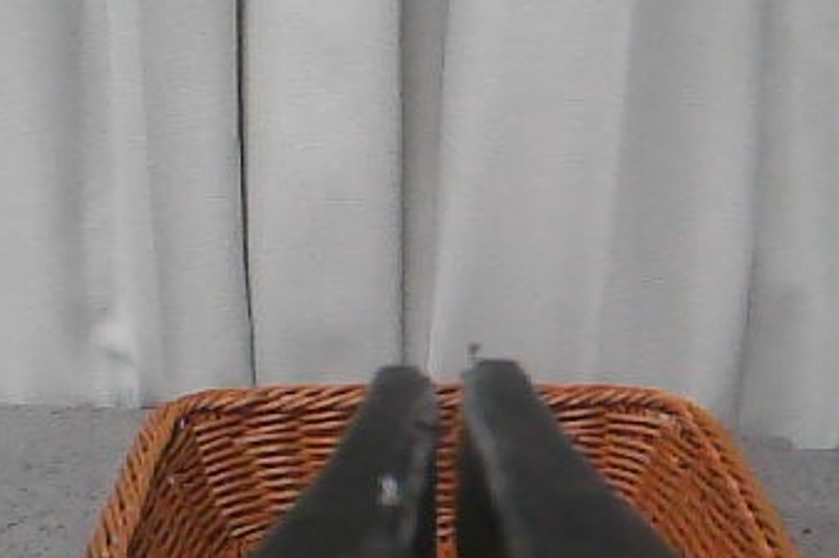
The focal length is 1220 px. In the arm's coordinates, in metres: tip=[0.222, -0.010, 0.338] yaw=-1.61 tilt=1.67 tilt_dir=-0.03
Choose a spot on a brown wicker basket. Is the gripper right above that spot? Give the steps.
Brown wicker basket: pixel (222, 460)
Spot straight below the gripper: below the picture
Error right in the picture ≈ -0.073 m
Error up in the picture ≈ 0.373 m
Picture right, in the arm's axes = (cos(yaw), sin(yaw)) = (cos(-1.61), sin(-1.61)) = (-0.039, -0.999)
Picture up, in the arm's axes = (-sin(yaw), cos(yaw)) = (0.999, -0.039)
Move = error right × picture right + error up × picture up = -0.073 × (-0.039, -0.999) + 0.373 × (0.999, -0.039) = (0.375, 0.058) m
Goal = tip + move = (0.222, -0.010) + (0.375, 0.058) = (0.597, 0.048) m
Length of the move = √(0.375² + 0.058²) = 0.379 m
Lined up (within 0.02 m)? 0.379 ≥ 0.02, so no
